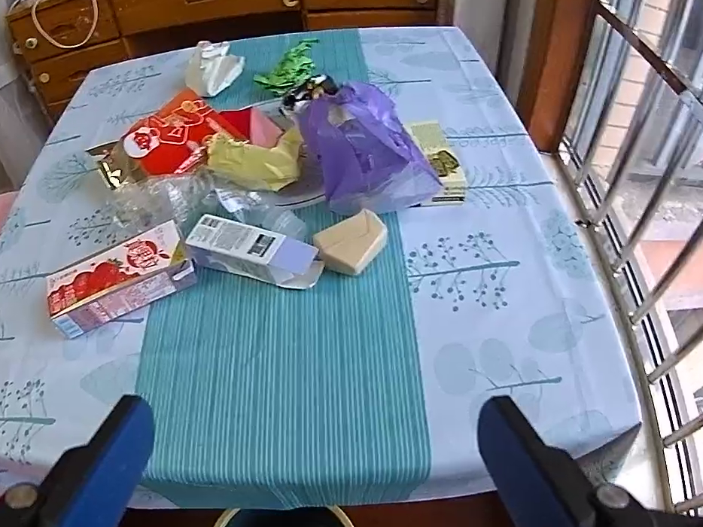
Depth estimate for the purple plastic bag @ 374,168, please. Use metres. Close to 0.382 metres.
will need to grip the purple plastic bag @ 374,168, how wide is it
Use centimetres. 8.4 centimetres, roughly.
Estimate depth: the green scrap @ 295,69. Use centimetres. Estimated at 54.4 centimetres.
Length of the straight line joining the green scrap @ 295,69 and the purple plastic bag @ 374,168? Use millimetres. 246 millimetres
